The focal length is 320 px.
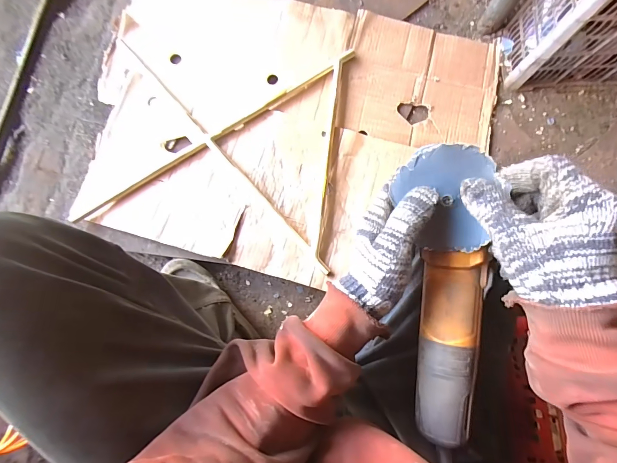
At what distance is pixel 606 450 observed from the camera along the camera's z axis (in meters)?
0.236

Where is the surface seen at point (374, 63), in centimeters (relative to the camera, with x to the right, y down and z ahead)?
(14.2, -36.2, 69.6)

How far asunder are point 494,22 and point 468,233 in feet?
2.022

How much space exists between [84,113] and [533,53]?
91.8cm

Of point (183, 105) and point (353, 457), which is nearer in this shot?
point (353, 457)

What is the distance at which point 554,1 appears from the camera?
22.46 inches

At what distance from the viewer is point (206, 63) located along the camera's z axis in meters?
0.698

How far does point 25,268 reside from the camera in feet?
0.766

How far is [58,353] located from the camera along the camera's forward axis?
242 mm

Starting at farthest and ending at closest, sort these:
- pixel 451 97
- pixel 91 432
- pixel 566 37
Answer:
pixel 451 97 → pixel 566 37 → pixel 91 432

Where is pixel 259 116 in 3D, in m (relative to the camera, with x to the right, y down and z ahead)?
(-0.103, -0.240, 0.674)

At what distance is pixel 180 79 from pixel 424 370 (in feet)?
2.293

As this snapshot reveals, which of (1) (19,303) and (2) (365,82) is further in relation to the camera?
(2) (365,82)

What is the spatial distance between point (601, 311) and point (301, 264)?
46.1 cm

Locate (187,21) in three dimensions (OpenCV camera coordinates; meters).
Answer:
(-0.265, -0.461, 0.710)

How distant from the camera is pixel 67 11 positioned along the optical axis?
0.734 m

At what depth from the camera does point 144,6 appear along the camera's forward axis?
70.1 centimetres

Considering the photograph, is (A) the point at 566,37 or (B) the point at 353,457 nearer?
(B) the point at 353,457

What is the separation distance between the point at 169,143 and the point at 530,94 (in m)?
0.769

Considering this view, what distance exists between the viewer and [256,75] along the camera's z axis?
0.693 metres

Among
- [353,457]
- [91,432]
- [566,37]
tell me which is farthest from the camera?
[566,37]

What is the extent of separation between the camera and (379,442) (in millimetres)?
286

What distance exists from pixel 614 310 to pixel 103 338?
0.372m
